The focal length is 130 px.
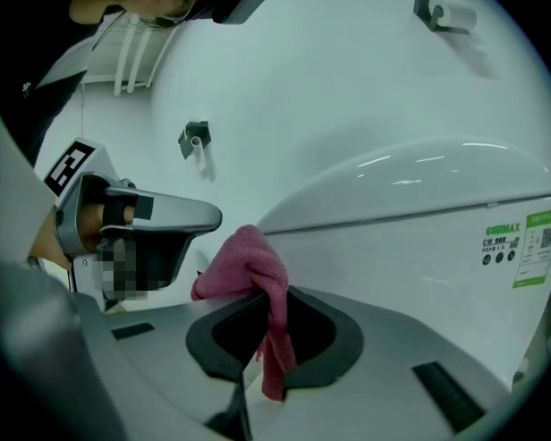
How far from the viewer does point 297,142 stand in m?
0.380

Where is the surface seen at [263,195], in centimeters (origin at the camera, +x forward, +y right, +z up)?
(52.1, -4.7, 9.8)

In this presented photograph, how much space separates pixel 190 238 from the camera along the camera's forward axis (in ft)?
0.404

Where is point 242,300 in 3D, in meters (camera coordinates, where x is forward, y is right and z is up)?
(0.080, -0.021, -0.052)

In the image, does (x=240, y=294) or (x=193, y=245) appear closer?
(x=240, y=294)

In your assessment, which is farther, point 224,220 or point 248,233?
point 224,220

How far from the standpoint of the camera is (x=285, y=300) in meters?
0.094

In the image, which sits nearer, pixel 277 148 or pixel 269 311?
pixel 269 311

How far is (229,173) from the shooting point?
0.586 meters

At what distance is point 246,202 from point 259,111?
36.7 centimetres

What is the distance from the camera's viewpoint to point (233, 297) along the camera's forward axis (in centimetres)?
8.4

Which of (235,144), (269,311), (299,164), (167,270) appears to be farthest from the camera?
(235,144)

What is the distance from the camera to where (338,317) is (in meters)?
0.057

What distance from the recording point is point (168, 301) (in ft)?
2.204

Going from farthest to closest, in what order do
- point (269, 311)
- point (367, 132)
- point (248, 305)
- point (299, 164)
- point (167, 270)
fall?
point (299, 164), point (367, 132), point (167, 270), point (269, 311), point (248, 305)

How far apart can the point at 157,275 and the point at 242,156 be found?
509 millimetres

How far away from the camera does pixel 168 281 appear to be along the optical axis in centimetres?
12.7

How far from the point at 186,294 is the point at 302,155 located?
1.079 meters

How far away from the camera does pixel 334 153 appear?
0.335m

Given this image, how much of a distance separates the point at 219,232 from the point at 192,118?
64.9cm

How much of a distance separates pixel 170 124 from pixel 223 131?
2.595 feet

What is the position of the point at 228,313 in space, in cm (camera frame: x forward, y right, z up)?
(6.1, -2.5, -4.9)

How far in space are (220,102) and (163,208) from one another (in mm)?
687
